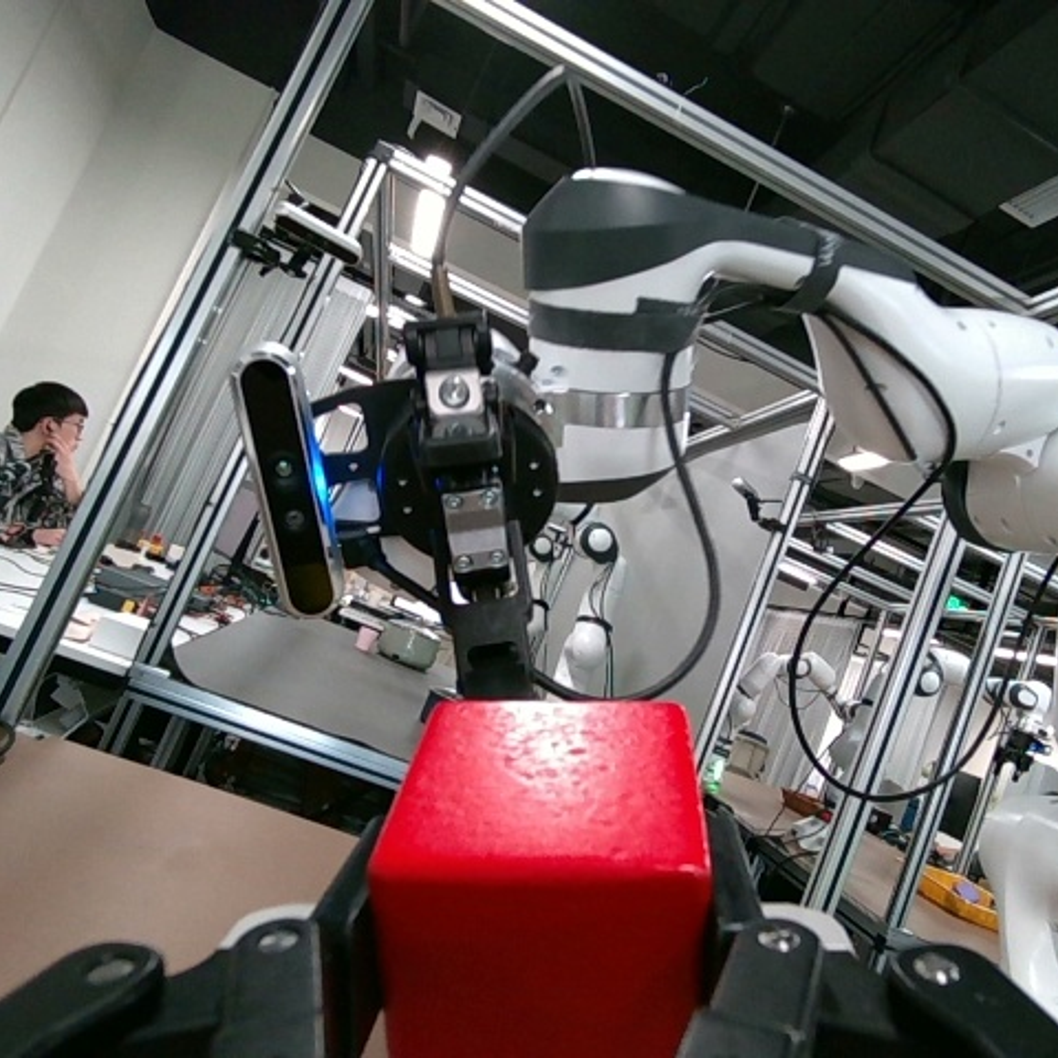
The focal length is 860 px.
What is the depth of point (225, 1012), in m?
0.10
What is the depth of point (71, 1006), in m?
0.10
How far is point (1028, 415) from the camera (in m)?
0.61
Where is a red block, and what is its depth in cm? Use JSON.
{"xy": [541, 860], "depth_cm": 13.3}
